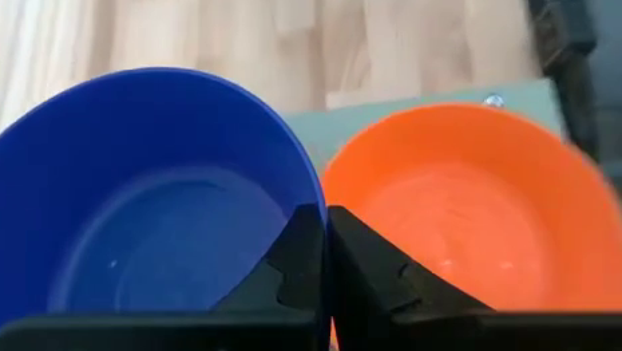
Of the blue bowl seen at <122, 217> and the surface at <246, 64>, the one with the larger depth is the surface at <246, 64>.
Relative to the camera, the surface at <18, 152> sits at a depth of 13.5 cm.
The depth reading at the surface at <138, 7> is 49.7 cm.
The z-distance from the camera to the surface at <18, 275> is 14.1 cm.
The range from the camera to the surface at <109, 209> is 15.9 cm.
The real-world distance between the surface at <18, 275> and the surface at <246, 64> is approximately 34.5 cm.
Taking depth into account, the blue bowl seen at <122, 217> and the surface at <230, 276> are 4.9 cm apart.
